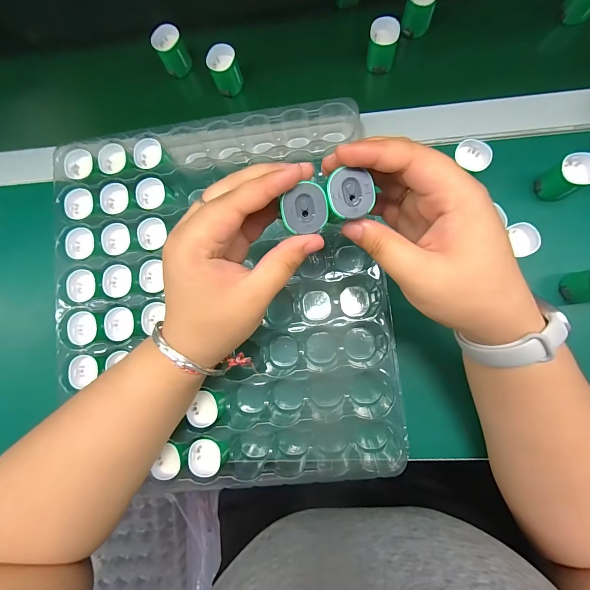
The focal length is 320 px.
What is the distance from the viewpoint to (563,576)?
22.8cm

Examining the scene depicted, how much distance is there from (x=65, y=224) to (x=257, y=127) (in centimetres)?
20.6

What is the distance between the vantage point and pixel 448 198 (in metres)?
0.17

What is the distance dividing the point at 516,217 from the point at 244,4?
156.9 centimetres

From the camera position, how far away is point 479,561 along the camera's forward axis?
19.5 centimetres

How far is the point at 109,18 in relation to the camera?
44.23 inches

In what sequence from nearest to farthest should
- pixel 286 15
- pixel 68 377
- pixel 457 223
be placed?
pixel 457 223 → pixel 68 377 → pixel 286 15

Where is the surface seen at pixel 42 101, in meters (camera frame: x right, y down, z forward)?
(-0.846, -0.648, 1.063)

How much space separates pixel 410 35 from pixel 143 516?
0.84 metres

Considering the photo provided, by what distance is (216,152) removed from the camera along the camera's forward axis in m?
0.33

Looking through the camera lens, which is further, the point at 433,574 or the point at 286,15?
the point at 286,15

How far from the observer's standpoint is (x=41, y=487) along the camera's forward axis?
0.20 metres

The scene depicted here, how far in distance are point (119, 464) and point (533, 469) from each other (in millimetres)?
289

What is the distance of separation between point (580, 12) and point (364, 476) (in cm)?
48.9

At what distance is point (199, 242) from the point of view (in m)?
0.17

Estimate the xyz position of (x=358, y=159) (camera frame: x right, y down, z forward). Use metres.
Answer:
(0.034, -0.072, 0.169)

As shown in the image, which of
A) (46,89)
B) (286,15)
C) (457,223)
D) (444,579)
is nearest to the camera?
(457,223)

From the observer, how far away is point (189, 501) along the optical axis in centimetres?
63.4

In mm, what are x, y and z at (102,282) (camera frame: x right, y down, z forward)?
(-178, -12, 294)

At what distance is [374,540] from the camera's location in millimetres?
214

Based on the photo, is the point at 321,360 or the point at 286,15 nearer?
the point at 321,360

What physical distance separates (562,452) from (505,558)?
0.08 m

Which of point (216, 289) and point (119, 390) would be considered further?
point (119, 390)
